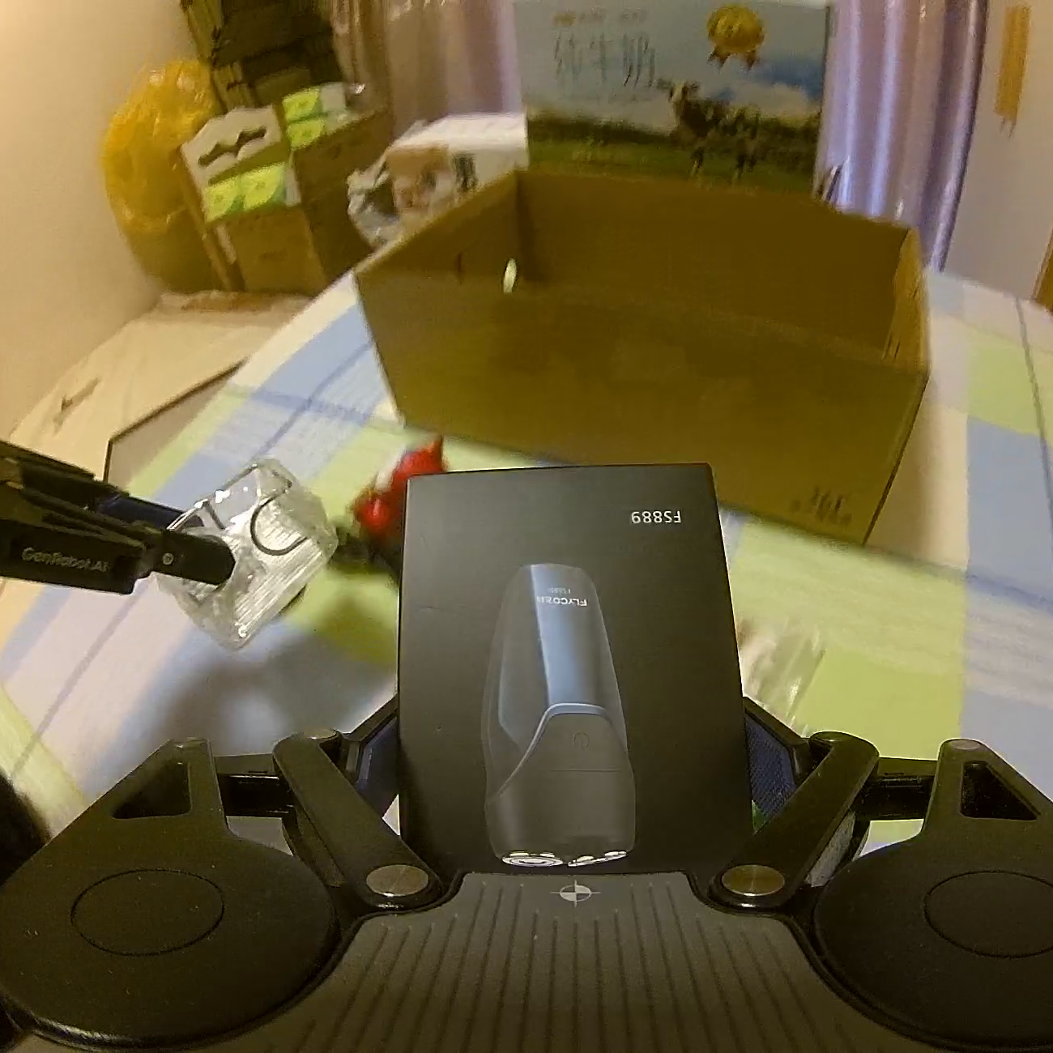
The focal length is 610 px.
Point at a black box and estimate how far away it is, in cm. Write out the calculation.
Location: (573, 692)
Endpoints: (398, 678), (738, 672)
Span in pixels = sqrt((738 - 398)**2 + (678 - 672)**2) = 340 px
True span ~ 7.0 cm
Distance = focal length * true span / span in pixels = 610 * 7.0 / 340 = 12.6 cm
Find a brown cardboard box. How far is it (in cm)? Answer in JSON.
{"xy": [748, 334], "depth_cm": 26.3}
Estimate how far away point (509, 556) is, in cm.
13.0
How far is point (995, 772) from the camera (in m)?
0.070
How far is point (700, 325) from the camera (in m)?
0.270
